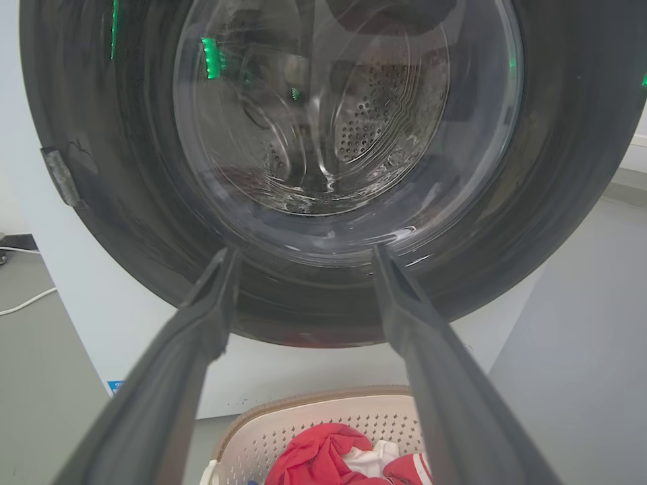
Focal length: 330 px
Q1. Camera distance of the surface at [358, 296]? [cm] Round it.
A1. 38 centimetres or so.

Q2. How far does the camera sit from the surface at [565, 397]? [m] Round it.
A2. Maybe 0.61 metres.

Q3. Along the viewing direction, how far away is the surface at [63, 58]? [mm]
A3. Looks like 216 millimetres.

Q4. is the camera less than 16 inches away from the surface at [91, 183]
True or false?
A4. true

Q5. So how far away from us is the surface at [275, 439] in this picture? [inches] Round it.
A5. Somewhere near 17 inches.

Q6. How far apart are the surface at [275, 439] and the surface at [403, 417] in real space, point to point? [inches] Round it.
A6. I'd say 7 inches.

